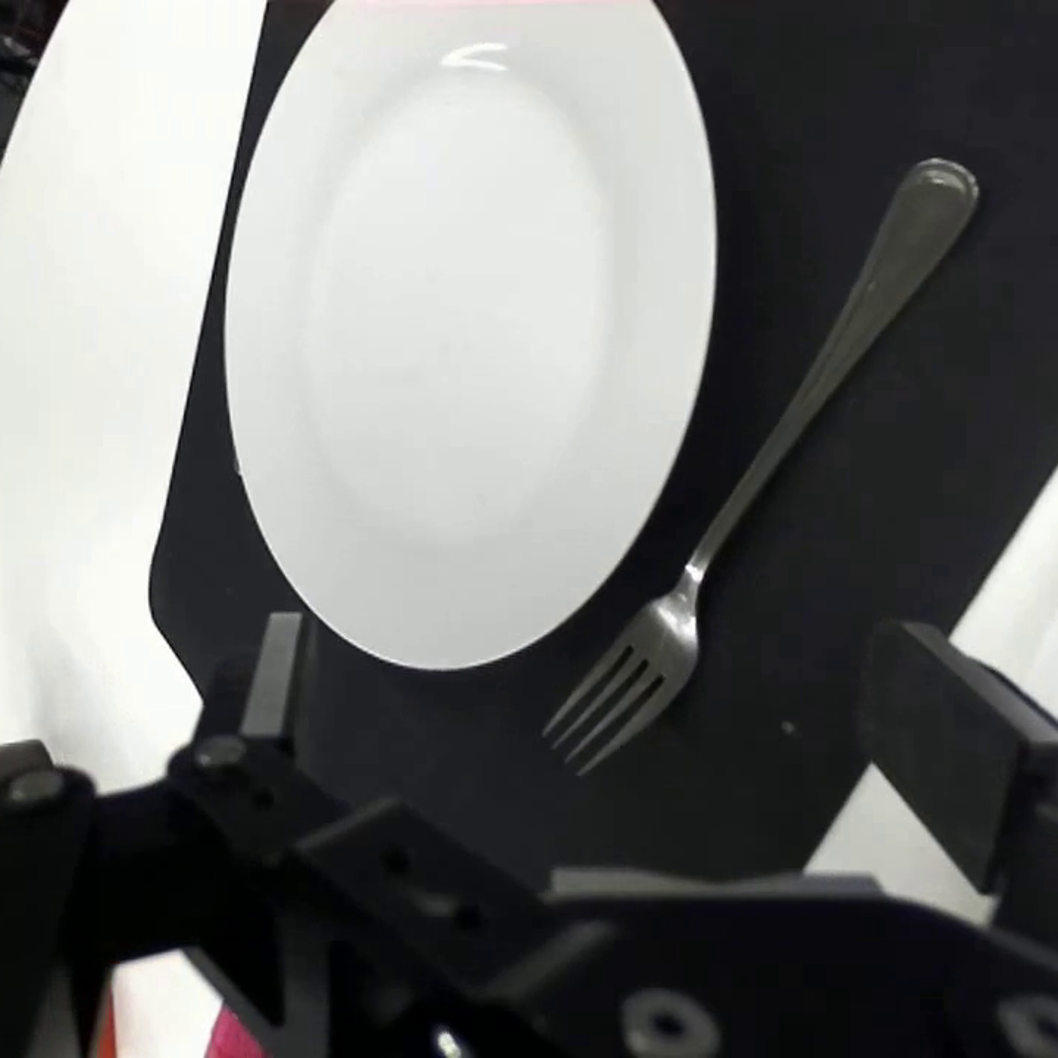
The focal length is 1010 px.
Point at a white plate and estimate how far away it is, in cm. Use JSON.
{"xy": [470, 288], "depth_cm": 33.9}
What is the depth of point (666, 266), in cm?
26.3
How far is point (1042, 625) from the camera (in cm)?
21.7
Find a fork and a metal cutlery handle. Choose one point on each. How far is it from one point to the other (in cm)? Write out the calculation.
Fork: at (634, 681), depth ≈ 29.8 cm
Metal cutlery handle: at (935, 200), depth ≈ 22.5 cm
Difference across the image ≈ 12.9 cm
Depth difference = 29.8 - 22.5 = 7.3 cm
Distance = sqrt(difference across the image^2 + depth difference^2) = sqrt(12.9^2 + 7.3^2) = 14.8 cm
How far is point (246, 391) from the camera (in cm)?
43.1
